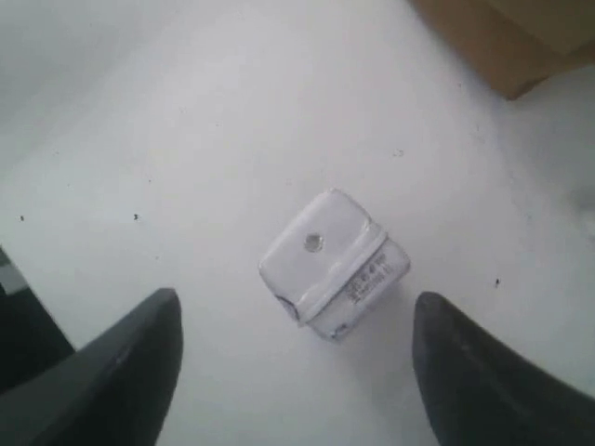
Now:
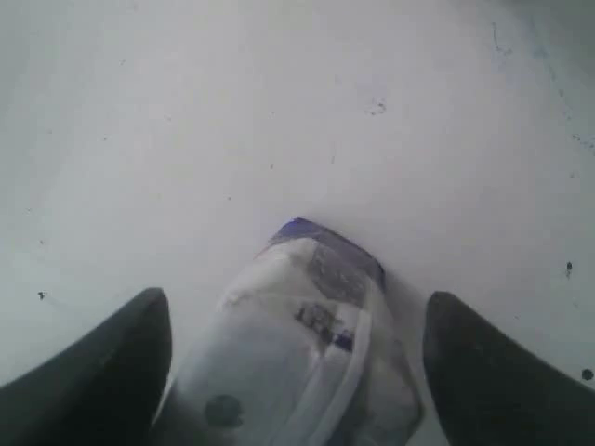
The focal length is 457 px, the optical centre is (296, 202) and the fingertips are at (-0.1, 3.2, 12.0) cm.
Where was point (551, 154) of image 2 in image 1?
[496, 208]
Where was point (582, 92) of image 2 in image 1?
[521, 176]
